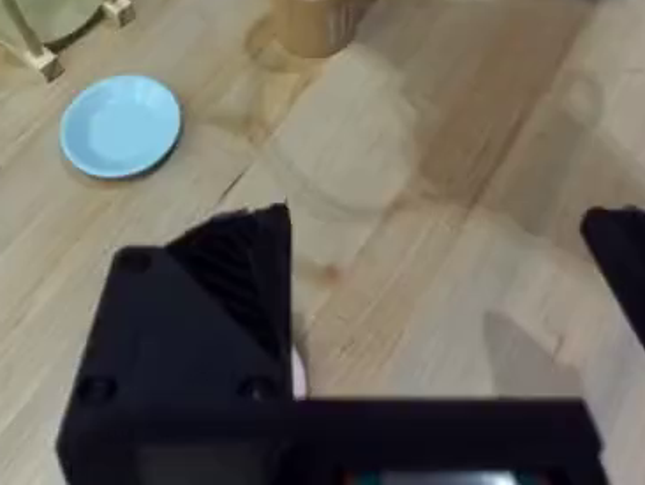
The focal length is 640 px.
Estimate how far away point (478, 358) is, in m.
0.35
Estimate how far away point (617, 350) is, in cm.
34.9
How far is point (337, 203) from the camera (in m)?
0.40
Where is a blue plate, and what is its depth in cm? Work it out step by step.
Position in the image: (118, 133)
Opposite edges: (62, 126), (178, 126)
Apparent span = 178 - 62 = 116 px
Physical span ≈ 7.7 cm
Distance from the camera = focal length × physical span / apparent span = 640 × 7.7 / 116 = 42.5 cm
